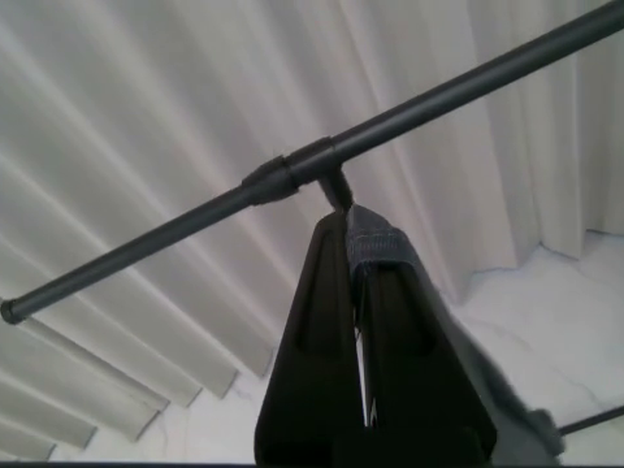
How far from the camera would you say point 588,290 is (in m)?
1.311

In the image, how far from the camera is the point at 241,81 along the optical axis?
928 mm

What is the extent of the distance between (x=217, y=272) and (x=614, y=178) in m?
1.203

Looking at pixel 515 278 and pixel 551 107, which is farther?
pixel 515 278

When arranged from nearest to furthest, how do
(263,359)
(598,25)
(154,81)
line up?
1. (598,25)
2. (154,81)
3. (263,359)

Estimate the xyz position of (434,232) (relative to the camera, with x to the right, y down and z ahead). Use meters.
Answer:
(0.367, -0.005, 1.262)

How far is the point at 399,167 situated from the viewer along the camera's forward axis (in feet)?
3.634

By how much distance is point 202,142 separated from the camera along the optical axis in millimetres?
973

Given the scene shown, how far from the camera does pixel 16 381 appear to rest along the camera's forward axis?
136.1cm

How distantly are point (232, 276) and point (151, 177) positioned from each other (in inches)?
15.82

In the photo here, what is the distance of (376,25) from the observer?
34.47 inches

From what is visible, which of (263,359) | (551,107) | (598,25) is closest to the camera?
(598,25)

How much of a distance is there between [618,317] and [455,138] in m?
0.730

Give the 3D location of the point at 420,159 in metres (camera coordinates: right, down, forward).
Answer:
(0.286, -0.196, 1.112)

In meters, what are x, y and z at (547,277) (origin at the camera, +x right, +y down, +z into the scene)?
(0.782, 0.145, 1.391)

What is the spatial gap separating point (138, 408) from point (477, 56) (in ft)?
5.395

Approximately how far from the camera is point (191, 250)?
1.198m

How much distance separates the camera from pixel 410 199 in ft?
3.891

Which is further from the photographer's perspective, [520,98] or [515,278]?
[515,278]

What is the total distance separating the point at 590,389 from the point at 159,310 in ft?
4.172

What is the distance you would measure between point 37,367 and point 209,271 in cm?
69.6

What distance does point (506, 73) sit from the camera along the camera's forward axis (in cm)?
33.1

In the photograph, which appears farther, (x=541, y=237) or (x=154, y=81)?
(x=541, y=237)
